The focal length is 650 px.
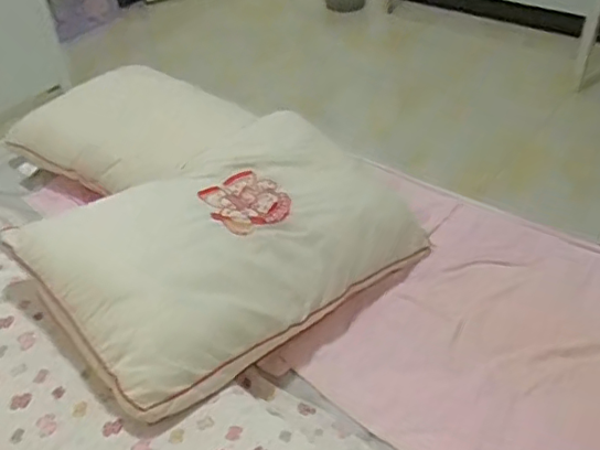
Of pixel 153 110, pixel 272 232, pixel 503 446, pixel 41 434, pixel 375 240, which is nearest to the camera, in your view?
pixel 41 434

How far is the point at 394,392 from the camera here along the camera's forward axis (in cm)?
103.0

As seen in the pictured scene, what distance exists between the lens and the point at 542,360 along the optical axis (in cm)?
107.7

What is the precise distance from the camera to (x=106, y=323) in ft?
2.819

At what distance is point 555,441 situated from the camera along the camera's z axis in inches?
38.05

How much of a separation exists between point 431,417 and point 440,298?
0.842 ft

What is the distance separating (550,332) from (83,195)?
0.995 metres

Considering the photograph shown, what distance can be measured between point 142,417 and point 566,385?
0.660 meters

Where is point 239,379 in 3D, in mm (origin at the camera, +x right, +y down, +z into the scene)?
(-96, 248, 1030)

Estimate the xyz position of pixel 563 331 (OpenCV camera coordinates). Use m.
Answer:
(0.444, 0.180, 1.111)

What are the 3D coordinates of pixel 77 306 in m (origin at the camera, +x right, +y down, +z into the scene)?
(-0.308, 0.112, 0.882)

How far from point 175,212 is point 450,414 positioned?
528 mm

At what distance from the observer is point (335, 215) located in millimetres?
1126

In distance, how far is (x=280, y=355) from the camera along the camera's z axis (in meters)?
1.065

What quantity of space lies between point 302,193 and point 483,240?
15.71 inches

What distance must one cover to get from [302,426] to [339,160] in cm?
48.0

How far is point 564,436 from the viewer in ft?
3.193

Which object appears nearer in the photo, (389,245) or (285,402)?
(285,402)

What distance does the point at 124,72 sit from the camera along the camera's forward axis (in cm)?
152.1

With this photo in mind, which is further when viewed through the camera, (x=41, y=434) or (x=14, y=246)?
(x=14, y=246)

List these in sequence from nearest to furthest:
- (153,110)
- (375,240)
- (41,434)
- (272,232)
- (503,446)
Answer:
(41,434)
(503,446)
(272,232)
(375,240)
(153,110)

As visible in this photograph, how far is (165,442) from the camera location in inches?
32.62
